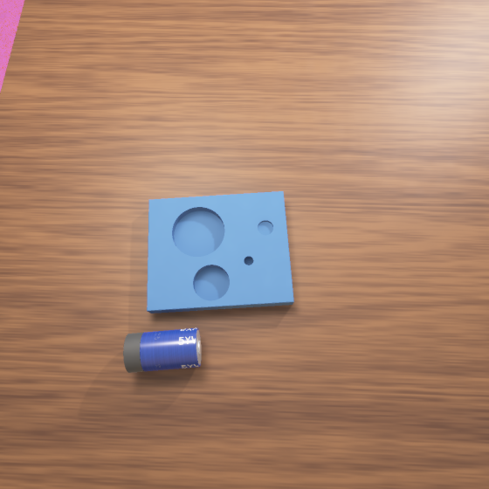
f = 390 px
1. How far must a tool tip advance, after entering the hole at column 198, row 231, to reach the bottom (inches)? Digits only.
0.4
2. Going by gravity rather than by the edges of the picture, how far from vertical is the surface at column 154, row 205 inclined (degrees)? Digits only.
90
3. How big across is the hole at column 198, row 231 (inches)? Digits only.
2.0
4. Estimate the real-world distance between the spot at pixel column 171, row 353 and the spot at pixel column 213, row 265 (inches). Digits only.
3.4
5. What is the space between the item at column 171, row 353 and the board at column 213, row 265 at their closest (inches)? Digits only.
0.7
